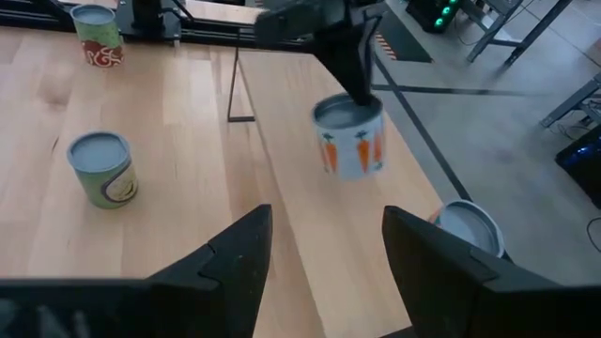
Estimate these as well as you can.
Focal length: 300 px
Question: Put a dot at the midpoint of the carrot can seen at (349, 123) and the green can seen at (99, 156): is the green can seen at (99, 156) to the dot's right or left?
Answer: left

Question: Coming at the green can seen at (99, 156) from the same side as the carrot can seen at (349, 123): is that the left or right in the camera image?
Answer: right

